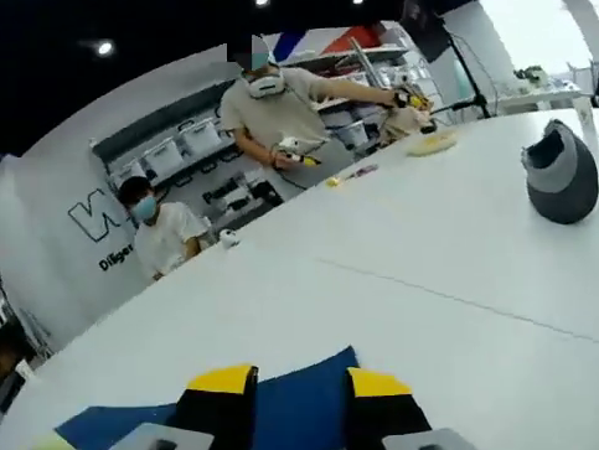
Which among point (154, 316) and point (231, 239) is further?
point (231, 239)

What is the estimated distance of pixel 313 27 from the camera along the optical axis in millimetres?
3239

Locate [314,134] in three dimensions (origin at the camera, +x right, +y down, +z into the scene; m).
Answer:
(0.076, -0.456, 1.268)

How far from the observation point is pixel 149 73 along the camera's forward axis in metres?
2.211

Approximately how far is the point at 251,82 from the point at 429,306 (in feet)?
4.142

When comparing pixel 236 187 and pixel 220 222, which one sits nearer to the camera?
pixel 220 222

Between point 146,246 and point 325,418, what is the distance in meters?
1.547

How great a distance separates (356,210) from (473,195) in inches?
10.35

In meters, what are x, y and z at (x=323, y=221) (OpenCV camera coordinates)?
(0.055, -0.009, 0.613)

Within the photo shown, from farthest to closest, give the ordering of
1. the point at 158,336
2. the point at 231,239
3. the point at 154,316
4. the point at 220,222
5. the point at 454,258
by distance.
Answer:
the point at 220,222, the point at 231,239, the point at 154,316, the point at 158,336, the point at 454,258

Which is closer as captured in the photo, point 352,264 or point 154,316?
point 352,264

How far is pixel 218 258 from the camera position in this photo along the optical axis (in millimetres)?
762

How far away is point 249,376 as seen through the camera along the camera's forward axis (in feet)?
0.290

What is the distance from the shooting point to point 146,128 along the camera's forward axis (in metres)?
1.991

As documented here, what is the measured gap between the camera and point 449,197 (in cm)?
40.6

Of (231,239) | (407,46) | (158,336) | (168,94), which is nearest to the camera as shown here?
(158,336)

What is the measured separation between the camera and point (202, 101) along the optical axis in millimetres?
2213

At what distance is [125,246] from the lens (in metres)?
2.193

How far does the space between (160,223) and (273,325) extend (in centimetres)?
132.6

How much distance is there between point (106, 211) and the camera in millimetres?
2091

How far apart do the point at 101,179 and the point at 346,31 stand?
4184mm

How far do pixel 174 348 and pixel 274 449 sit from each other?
0.276 metres

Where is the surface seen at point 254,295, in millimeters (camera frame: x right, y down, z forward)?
(-71, 112, 404)
